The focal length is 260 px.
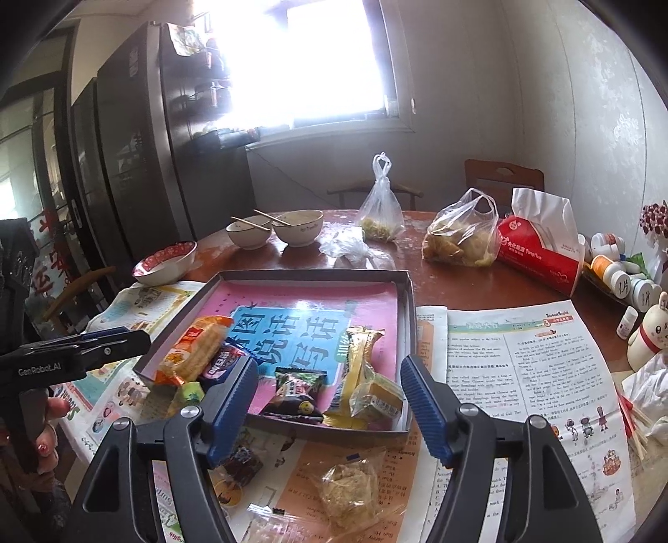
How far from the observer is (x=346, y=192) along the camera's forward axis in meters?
1.281

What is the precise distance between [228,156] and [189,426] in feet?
4.432

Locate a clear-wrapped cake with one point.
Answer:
(378, 396)

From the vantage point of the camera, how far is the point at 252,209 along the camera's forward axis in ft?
4.524

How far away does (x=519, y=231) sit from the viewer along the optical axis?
0.351 meters

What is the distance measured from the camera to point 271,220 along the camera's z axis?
55.2 cm

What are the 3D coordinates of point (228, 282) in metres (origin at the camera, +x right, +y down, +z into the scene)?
(-0.170, -0.016, 0.405)

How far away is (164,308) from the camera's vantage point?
1.326 ft

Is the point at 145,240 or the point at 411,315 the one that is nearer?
the point at 411,315

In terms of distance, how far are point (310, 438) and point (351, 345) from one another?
0.311ft

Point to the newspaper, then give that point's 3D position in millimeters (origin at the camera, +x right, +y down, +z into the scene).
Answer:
[538,376], at (226, 92, 199)

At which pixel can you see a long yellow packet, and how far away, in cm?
(354, 368), 21.4 cm

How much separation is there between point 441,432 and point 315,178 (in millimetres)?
1396

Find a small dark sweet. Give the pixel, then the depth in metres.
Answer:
(241,459), 0.161 metres

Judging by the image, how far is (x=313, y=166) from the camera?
125.8 centimetres

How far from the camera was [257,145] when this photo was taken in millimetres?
1229

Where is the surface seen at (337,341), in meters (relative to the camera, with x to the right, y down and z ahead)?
(0.007, 0.054, 0.284)

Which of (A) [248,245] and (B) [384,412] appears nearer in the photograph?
(B) [384,412]

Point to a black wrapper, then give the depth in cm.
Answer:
(294, 394), 19.5 cm

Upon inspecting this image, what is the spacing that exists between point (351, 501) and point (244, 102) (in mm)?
1570

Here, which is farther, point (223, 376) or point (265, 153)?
point (265, 153)

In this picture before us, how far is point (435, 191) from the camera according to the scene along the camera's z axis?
1.171 m
